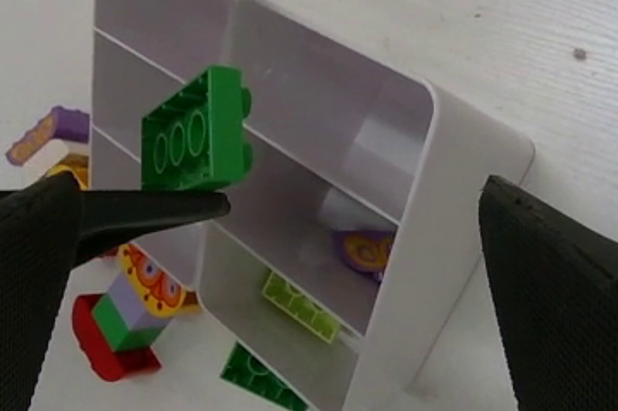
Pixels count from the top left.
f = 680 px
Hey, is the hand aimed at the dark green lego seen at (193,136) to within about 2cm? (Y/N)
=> N
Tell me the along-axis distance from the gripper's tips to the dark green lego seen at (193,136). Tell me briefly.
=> About 3.7cm along the axis.
